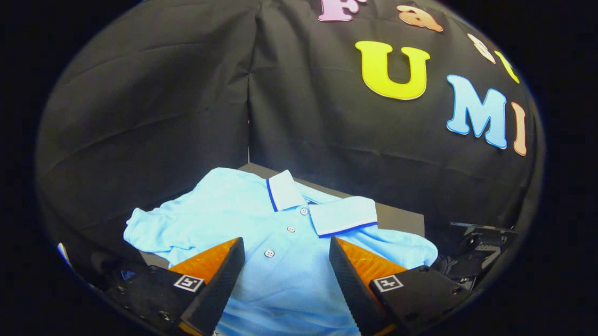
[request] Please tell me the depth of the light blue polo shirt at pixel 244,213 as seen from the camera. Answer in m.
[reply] About 0.216 m from the camera.
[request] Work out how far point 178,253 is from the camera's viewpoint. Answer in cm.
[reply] Somewhere near 14.4 cm.
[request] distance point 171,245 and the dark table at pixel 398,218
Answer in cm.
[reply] I get 33.7 cm.
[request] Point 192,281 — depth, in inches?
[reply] I'd estimate 2.2 in.
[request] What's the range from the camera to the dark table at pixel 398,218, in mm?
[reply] Close to 243 mm.
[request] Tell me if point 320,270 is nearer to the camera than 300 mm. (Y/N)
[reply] Y
